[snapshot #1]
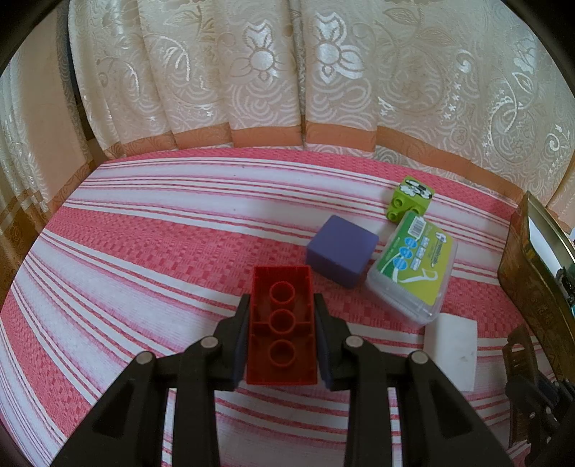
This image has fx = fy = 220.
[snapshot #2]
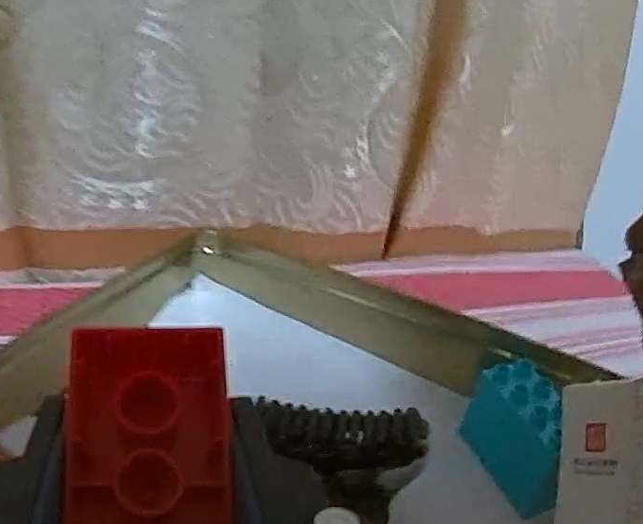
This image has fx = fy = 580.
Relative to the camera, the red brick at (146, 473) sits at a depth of 0.095 m.
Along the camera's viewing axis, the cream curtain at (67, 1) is 0.276 m out.
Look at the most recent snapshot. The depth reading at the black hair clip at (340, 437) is 0.206 m.
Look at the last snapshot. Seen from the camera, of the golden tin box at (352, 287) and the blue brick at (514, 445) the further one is the golden tin box.
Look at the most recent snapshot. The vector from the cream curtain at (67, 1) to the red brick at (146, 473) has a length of 0.279 m.
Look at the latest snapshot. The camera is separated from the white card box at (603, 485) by 0.198 m.
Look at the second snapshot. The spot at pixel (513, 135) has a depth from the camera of 0.463 m.
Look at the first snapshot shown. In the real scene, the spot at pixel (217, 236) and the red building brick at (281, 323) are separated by 0.098 m, point to point.
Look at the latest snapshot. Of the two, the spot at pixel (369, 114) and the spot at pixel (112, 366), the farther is the spot at pixel (369, 114).
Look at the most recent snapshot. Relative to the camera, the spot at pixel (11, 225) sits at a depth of 0.318 m.
